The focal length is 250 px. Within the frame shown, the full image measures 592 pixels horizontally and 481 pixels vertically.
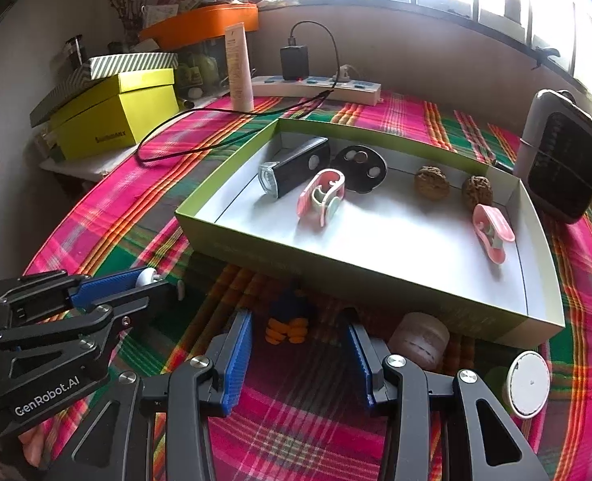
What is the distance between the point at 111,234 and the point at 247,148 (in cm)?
14.8

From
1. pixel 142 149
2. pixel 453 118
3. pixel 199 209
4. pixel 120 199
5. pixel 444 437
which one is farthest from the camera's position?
pixel 453 118

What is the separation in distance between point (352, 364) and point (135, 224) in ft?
0.672

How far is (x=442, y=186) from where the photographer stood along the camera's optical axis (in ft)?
0.550

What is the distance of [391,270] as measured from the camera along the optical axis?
14.2cm

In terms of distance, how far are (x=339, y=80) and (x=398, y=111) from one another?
0.116 metres

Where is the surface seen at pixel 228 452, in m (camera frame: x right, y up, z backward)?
(-0.031, -0.098, -0.081)

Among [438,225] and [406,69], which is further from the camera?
[406,69]

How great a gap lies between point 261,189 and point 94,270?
16.0 centimetres

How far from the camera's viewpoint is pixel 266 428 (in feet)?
0.297

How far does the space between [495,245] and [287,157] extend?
166 millimetres

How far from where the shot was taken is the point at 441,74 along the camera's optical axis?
0.376 metres

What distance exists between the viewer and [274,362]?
11.2cm

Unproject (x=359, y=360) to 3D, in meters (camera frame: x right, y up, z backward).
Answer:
(0.023, -0.042, -0.079)

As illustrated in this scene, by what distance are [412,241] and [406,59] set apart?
0.482 metres

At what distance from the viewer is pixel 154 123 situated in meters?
0.348

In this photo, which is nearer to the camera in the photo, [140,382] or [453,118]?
[140,382]

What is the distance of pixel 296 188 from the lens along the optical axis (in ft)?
0.643

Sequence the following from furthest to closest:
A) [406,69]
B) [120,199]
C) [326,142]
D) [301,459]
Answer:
[406,69]
[120,199]
[326,142]
[301,459]

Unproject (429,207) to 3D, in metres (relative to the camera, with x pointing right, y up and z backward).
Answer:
(0.105, 0.027, -0.176)

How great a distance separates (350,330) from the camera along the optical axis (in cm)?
9.7

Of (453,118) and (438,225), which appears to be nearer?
(438,225)

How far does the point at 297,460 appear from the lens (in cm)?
7.9
